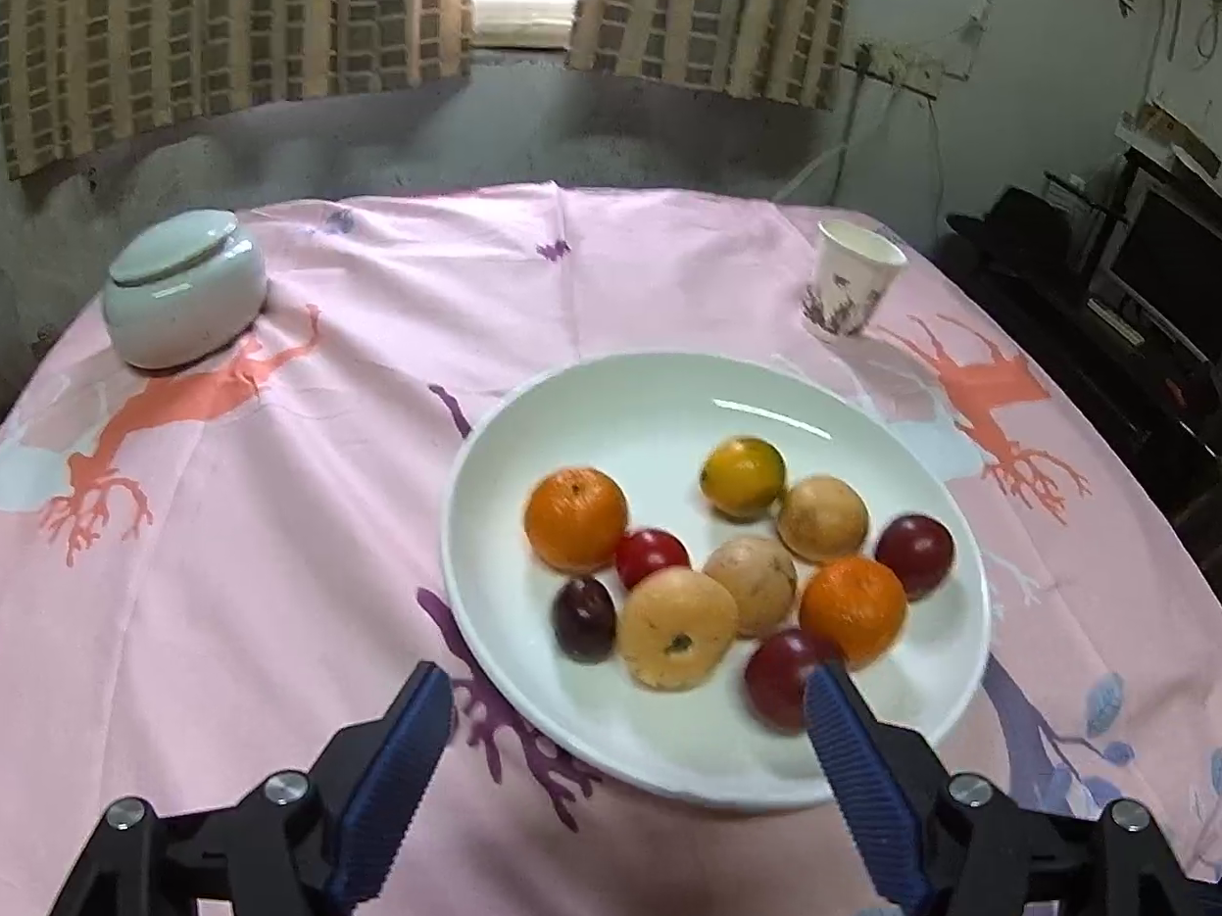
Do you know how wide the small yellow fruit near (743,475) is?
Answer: ~36 mm.
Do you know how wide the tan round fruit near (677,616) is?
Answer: ~42 mm.
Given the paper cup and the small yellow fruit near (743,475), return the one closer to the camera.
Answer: The small yellow fruit.
